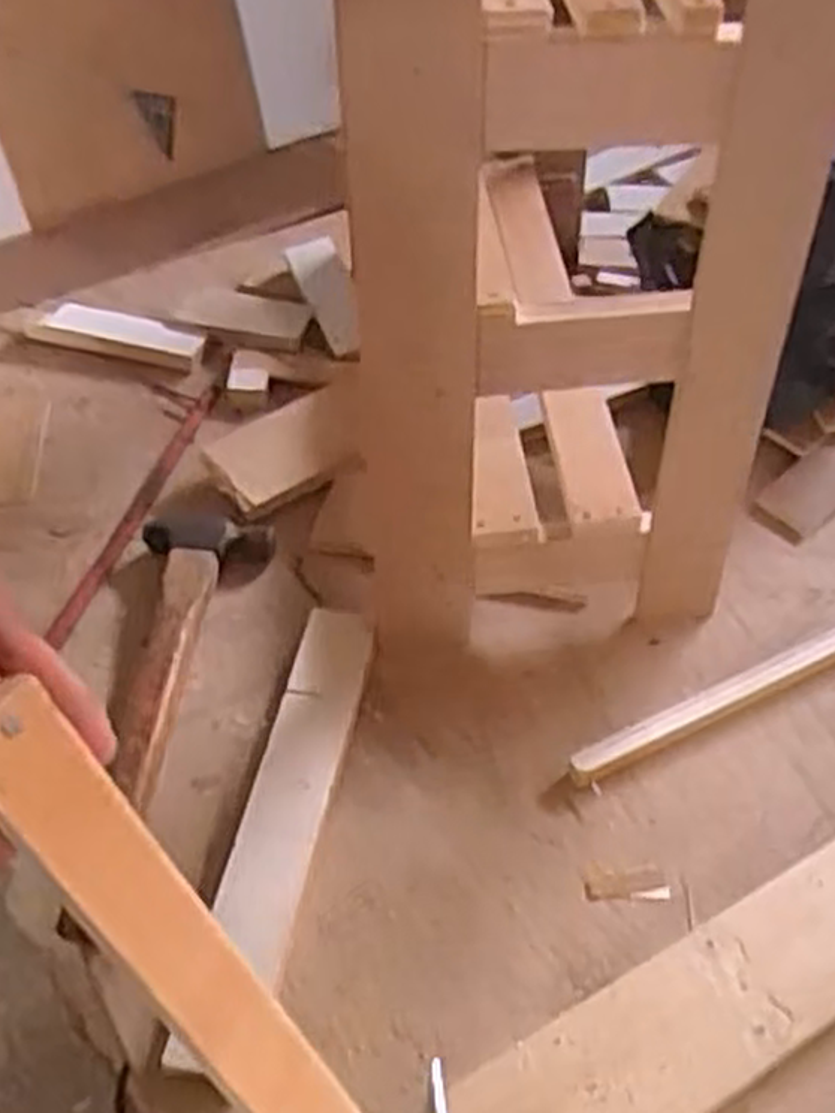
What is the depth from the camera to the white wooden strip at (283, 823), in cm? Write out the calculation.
Edge pixels: (342, 610), (243, 958)
Real size across the view: about 21.5 cm
Apparent size = sqrt((342 - 243)^2 + (958 - 610)^2) = 362 px
Focal length: about 1130 px
Depth = focal length * real size / apparent size = 1130 * 21.5 / 362 = 67.1 cm
